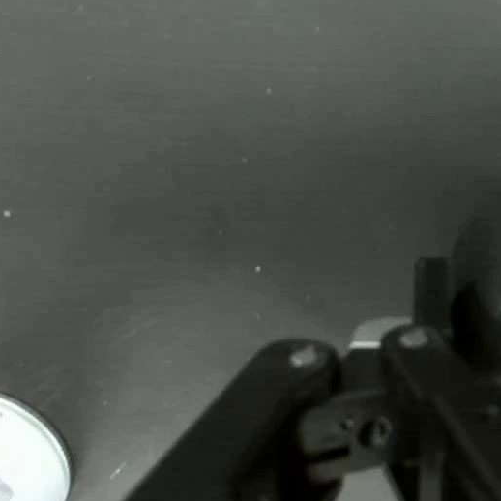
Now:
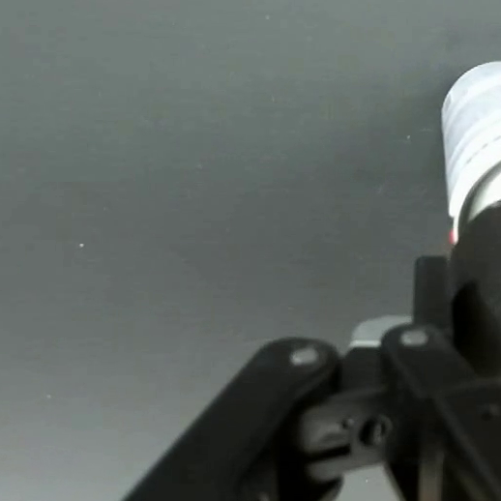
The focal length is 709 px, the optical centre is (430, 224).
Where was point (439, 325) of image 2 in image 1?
on the gripper
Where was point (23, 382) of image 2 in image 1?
out of view
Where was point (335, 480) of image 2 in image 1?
on the gripper
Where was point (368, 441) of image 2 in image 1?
on the gripper
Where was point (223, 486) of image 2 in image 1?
on the gripper
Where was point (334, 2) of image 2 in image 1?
out of view
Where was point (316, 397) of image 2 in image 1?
on the gripper
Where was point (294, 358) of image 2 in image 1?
on the gripper
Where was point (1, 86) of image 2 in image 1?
out of view
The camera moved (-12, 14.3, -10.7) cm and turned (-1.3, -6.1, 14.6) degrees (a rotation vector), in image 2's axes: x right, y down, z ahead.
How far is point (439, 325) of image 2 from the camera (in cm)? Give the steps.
Same point in image 1: it moves with the camera, so can't triangulate
Depth ≈ 13.2 cm
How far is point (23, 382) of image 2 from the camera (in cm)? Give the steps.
Same point in image 1: out of view, so can't triangulate
Depth ≈ 38.3 cm
